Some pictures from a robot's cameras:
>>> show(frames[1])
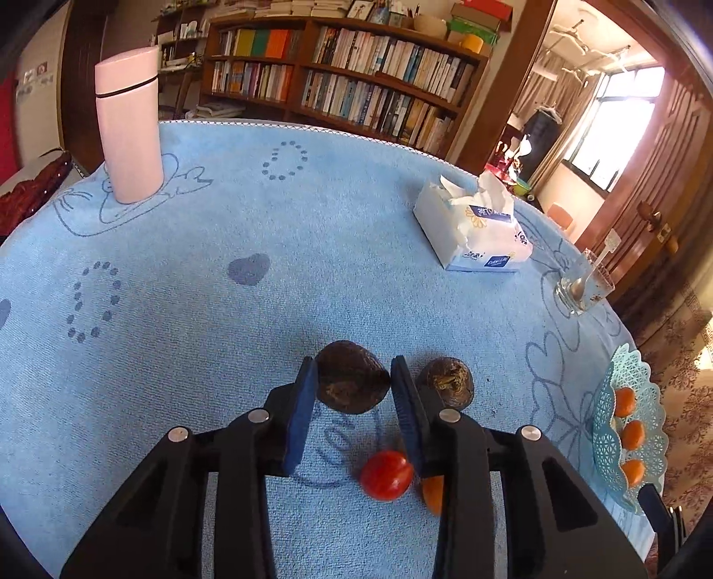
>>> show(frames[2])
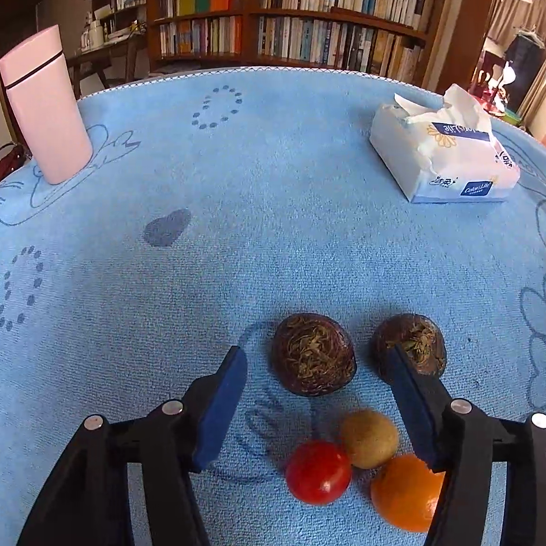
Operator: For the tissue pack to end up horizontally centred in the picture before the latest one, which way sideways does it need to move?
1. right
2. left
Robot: 2
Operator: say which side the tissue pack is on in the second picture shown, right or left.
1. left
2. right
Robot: 2
